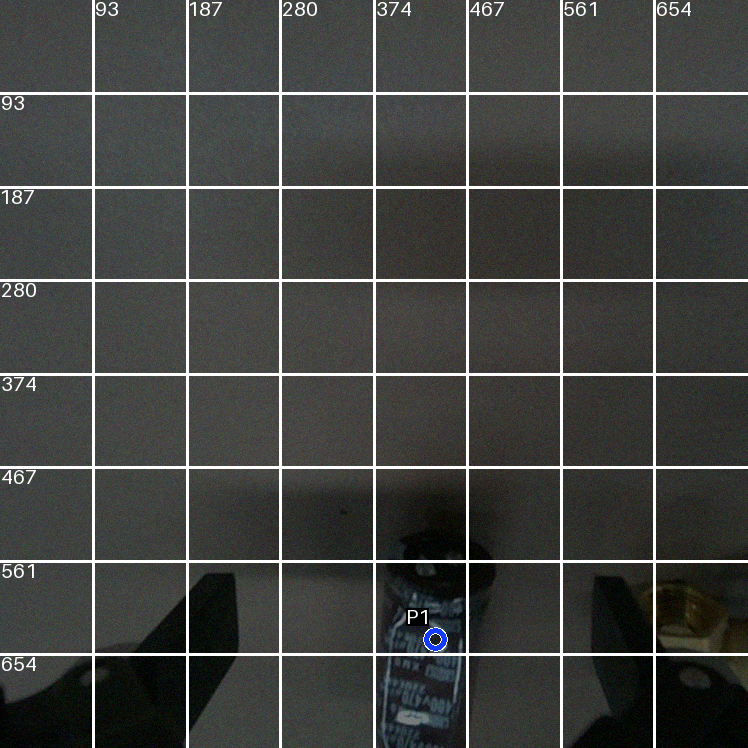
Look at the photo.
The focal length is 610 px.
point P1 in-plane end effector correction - 0.6 cm to the right, then 0.5 cm down
